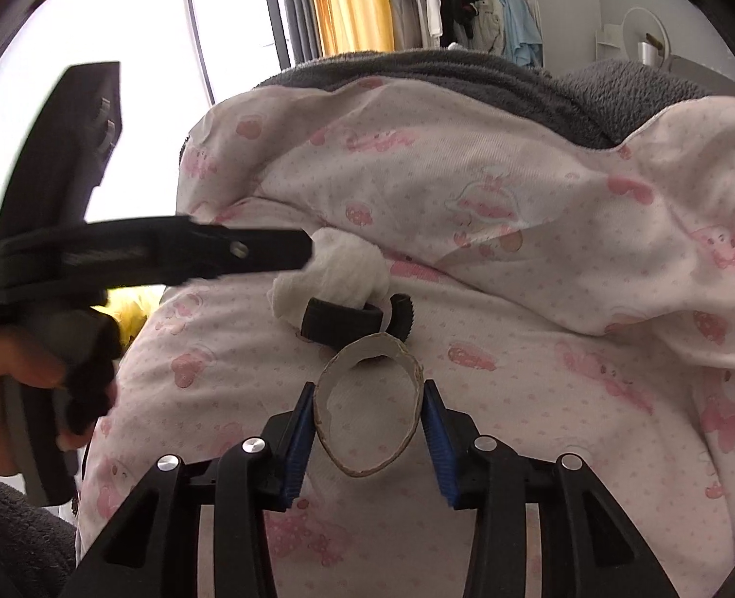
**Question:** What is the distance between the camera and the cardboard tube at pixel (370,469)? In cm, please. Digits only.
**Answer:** 10.4

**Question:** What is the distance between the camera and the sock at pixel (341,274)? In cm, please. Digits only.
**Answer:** 16.3

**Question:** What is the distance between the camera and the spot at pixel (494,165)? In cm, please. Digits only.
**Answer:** 16.6

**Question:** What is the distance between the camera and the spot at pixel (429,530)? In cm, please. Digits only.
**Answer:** 8.9

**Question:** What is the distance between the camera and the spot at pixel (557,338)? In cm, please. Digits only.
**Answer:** 15.8

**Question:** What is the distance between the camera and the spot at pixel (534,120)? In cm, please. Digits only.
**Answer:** 20.8

